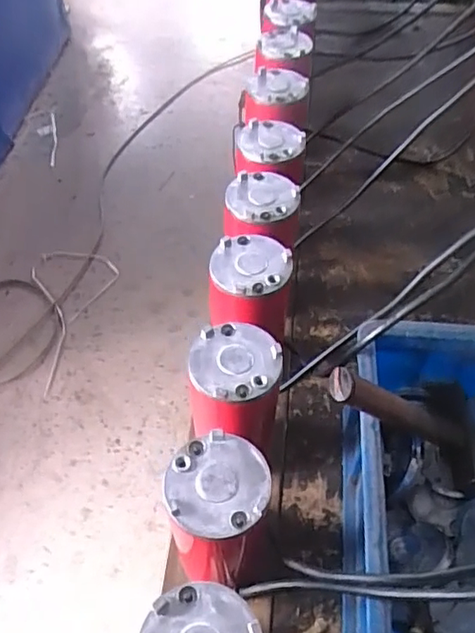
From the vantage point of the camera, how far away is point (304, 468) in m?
0.58

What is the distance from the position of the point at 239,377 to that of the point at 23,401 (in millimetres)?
1309

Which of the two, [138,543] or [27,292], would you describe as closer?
[138,543]

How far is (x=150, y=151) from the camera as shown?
2.30 meters

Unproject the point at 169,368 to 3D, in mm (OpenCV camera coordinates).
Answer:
(-199, 153, 1639)

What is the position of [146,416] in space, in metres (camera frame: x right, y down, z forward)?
(-0.254, 0.281, 1.551)

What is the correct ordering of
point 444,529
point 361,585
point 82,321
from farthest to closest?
point 82,321, point 444,529, point 361,585

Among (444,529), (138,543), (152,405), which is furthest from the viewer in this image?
(152,405)

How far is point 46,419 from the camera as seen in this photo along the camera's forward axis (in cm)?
152.7

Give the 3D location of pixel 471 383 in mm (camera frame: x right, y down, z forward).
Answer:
(227, 65, 540)

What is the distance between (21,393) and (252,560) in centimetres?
125.2

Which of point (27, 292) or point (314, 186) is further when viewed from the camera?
point (27, 292)

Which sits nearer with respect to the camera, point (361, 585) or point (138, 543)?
point (361, 585)

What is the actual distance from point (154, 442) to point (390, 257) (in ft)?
3.13

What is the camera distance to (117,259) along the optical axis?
1.95 m

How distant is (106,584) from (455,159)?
1156 millimetres

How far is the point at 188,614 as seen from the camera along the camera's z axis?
1.109 feet

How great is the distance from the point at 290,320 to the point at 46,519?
1014 millimetres

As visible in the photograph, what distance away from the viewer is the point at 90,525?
1.37 m

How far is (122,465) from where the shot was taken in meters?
1.46

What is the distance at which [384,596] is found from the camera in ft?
1.16

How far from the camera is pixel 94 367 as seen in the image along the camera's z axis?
1640mm

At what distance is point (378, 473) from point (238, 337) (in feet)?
0.51
